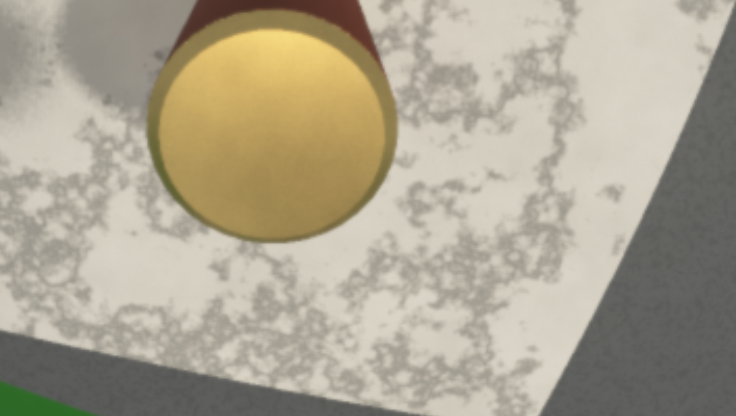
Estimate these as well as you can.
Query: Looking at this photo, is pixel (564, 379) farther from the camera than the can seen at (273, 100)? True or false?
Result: True.
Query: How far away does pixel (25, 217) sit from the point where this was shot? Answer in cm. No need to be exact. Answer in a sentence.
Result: Pixel (25, 217) is at a depth of 34 cm.
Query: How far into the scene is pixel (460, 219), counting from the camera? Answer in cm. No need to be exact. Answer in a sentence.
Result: The distance between the lens and pixel (460, 219) is 36 cm.
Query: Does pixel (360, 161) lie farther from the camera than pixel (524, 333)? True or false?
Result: False.
